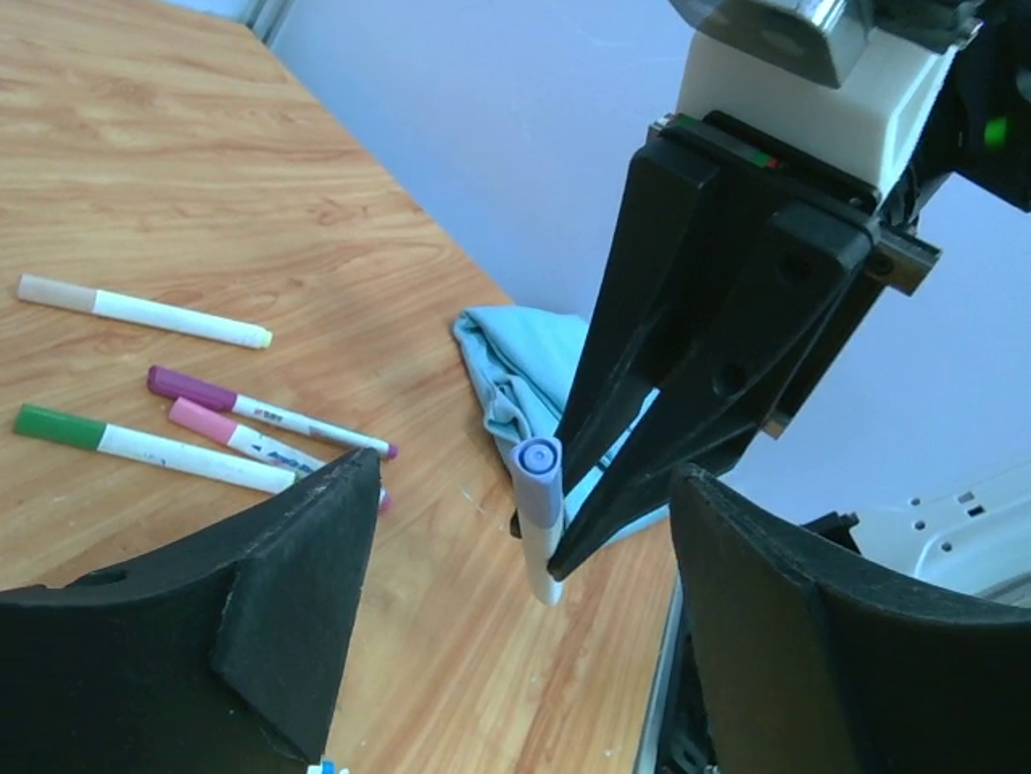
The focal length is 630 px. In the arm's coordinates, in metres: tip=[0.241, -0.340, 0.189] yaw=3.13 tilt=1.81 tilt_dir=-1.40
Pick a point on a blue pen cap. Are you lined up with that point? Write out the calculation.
Blue pen cap: pixel (538, 455)
Where the gripper would land, going straight down: (522, 471)
Error right in the image ≈ 0.000 m
Error up in the image ≈ 0.000 m
Image right, in the arm's axes = (cos(yaw), sin(yaw)) = (cos(3.13), sin(3.13)) = (-1.000, 0.012)
Image up, in the arm's axes = (-sin(yaw), cos(yaw)) = (-0.012, -1.000)
Move = error right × image right + error up × image up = 0.000 × (-1.000, 0.012) + 0.000 × (-0.012, -1.000) = (0.000, 0.000) m
New position = tip + move = (0.241, -0.340) + (0.000, 0.000) = (0.241, -0.340) m
Distance to move = √(0.000² + 0.000²) = 0.000 m
Lined up (within 0.02 m)? 0.000 < 0.02, so yes
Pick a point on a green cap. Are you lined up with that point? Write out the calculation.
Green cap: pixel (41, 423)
Where the gripper would land, going straight down: (522, 471)
Error right in the image ≈ -0.125 m
Error up in the image ≈ 0.090 m
Image right, in the arm's axes = (cos(yaw), sin(yaw)) = (cos(3.13), sin(3.13)) = (-1.000, 0.012)
Image up, in the arm's axes = (-sin(yaw), cos(yaw)) = (-0.012, -1.000)
Move = error right × image right + error up × image up = -0.125 × (-1.000, 0.012) + 0.090 × (-0.012, -1.000) = (0.124, -0.091) m
New position = tip + move = (0.241, -0.340) + (0.124, -0.091) = (0.365, -0.431) m
Distance to move = √(0.124² + (-0.091)²) = 0.154 m
Lined up (within 0.02 m)? 0.154 ≥ 0.02, so no
